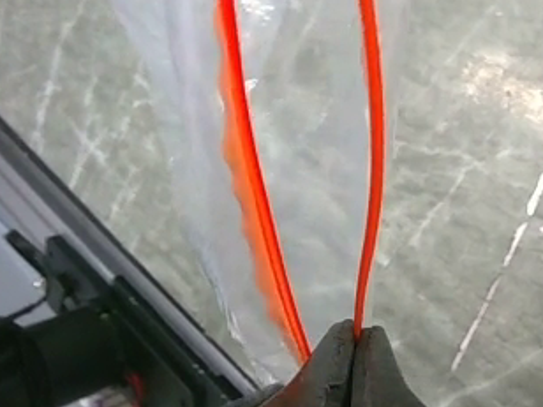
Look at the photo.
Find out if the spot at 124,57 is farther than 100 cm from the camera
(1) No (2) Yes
(1) No
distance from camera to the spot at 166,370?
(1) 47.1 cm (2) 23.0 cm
(1) 47.1 cm
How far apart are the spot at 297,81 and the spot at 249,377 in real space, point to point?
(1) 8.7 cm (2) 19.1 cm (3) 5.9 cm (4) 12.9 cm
(2) 19.1 cm
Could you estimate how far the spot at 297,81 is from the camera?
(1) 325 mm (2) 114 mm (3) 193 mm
(1) 325 mm
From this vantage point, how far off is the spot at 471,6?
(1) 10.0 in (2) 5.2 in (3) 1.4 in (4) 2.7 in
(1) 10.0 in
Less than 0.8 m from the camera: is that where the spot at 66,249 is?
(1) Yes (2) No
(1) Yes
